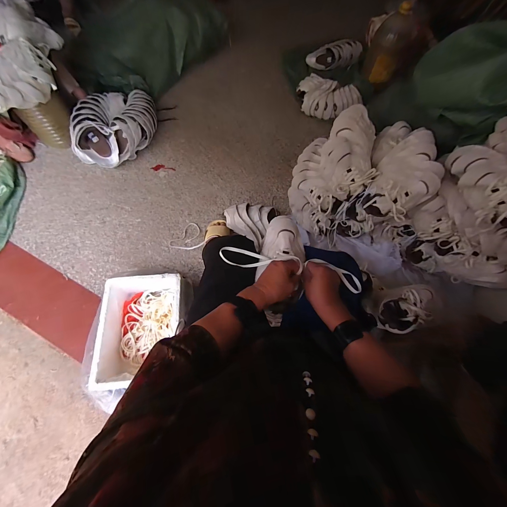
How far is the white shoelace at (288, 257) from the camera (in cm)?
54.8
